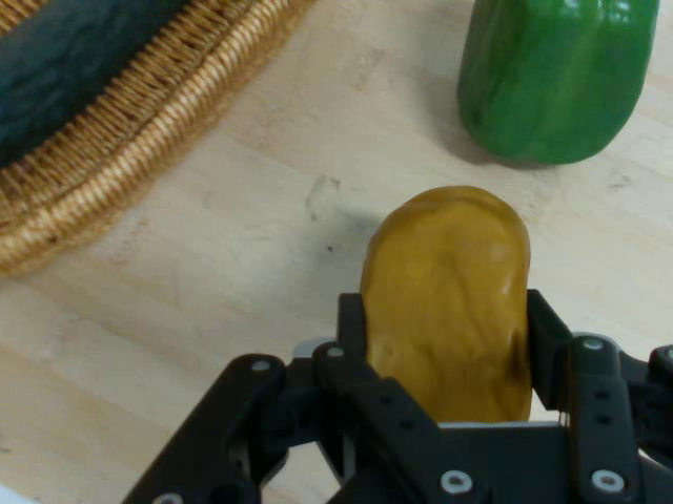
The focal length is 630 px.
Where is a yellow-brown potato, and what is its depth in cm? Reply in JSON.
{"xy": [451, 299], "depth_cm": 17.4}
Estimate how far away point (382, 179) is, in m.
0.277
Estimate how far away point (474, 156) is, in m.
0.282
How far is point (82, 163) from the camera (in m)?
0.244
